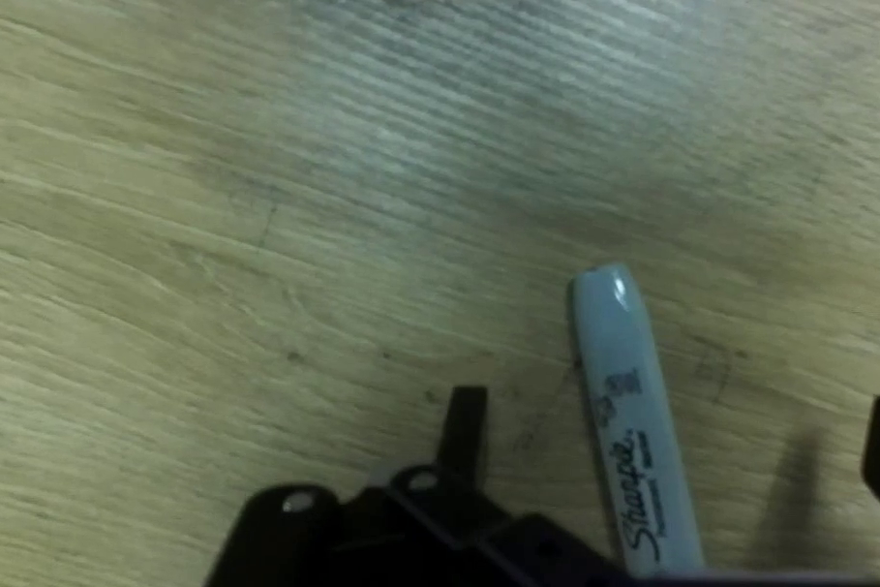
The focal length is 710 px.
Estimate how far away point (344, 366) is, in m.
0.186
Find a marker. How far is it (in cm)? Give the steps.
Pixel: (637, 426)
Edge pixels: (593, 432), (671, 414)
Apparent size = sqrt((671 - 593)^2 + (432 - 414)^2) = 80 px
Physical size: about 2.0 cm
Distance = focal length * physical size / apparent size = 710 * 2.0 / 80 = 17.8 cm
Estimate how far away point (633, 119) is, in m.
0.185
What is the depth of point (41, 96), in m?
0.175
